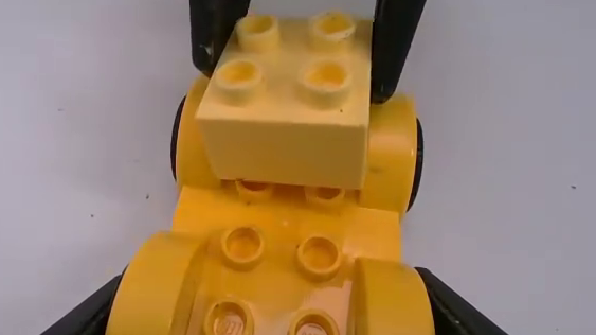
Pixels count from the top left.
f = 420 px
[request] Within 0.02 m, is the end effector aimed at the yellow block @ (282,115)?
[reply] no
